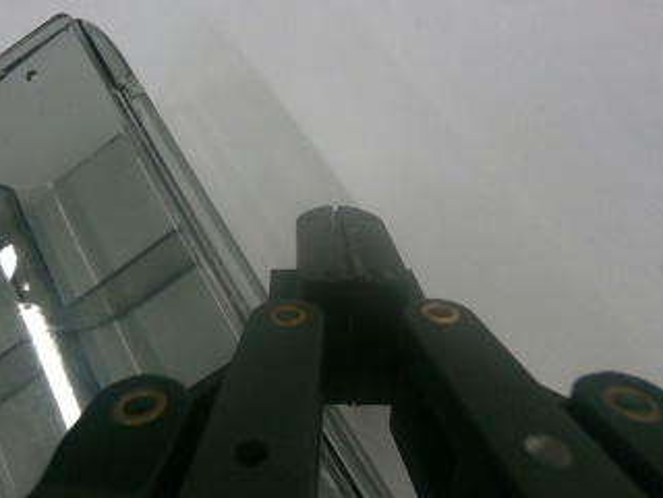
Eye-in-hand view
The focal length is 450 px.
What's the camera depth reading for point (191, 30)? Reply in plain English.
16.8 centimetres or so.
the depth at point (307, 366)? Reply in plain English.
Its depth is about 6.3 centimetres.
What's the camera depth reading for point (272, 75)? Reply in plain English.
About 15.8 centimetres.
